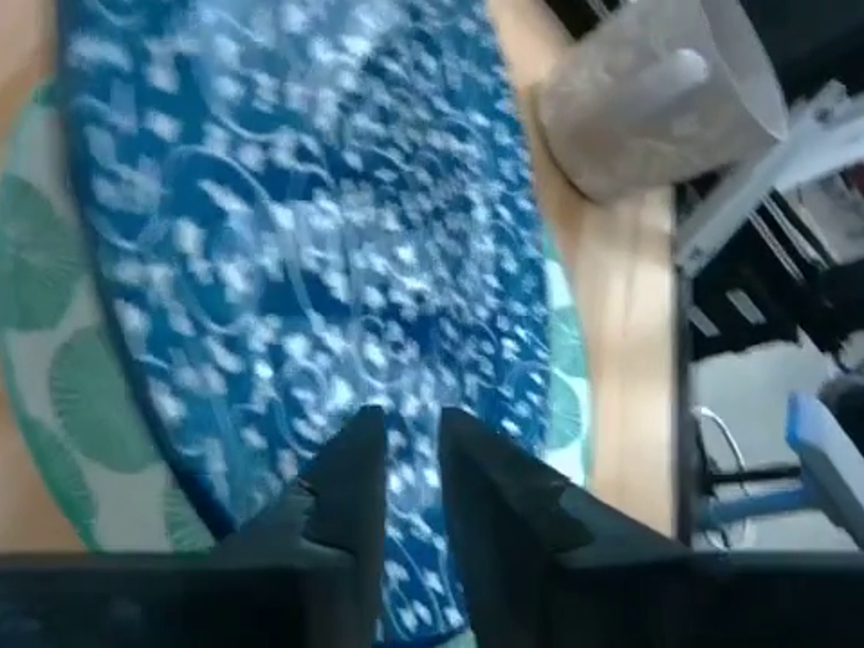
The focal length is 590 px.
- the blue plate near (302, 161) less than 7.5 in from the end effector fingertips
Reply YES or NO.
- YES
